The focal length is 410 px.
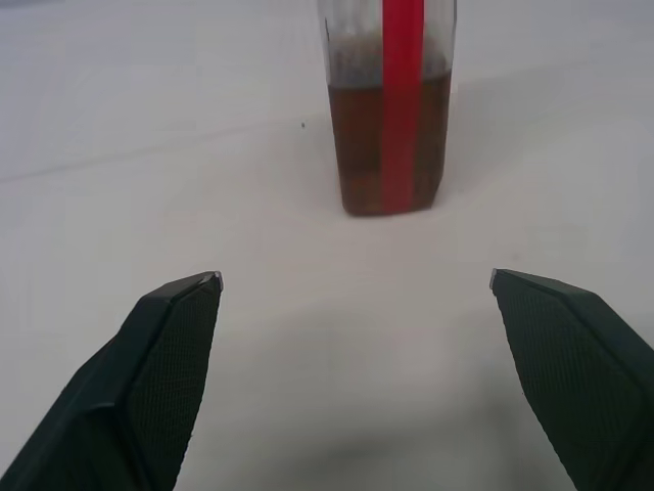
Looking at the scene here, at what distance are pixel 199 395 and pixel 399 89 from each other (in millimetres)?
110

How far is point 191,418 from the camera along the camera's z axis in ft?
0.252

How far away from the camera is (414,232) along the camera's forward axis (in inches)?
6.51

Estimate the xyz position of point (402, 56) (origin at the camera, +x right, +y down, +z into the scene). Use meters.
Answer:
(0.024, -0.060, 0.127)

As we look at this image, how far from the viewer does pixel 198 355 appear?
0.274ft

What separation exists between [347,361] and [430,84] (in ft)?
0.311

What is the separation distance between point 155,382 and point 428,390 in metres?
0.073

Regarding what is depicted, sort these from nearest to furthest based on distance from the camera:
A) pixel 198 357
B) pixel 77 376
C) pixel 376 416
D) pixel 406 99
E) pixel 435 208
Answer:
pixel 77 376 → pixel 198 357 → pixel 376 416 → pixel 406 99 → pixel 435 208

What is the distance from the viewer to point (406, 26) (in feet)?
0.394

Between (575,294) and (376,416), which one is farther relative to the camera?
(376,416)

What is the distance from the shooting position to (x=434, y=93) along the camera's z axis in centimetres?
13.9

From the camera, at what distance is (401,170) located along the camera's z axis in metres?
0.156

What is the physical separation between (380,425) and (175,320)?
6.3cm

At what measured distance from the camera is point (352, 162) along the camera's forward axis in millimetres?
156

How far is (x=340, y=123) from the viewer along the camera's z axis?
0.148 m

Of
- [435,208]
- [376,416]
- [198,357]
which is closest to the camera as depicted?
[198,357]

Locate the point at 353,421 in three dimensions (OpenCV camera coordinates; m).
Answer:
(0.007, 0.047, 0.106)

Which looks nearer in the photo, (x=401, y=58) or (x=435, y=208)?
(x=401, y=58)

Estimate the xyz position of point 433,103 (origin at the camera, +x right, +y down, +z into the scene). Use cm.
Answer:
(3.7, -5.0, 14.2)

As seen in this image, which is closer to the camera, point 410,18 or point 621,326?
point 621,326

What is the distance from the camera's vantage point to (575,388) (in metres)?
0.069

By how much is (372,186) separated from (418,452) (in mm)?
98
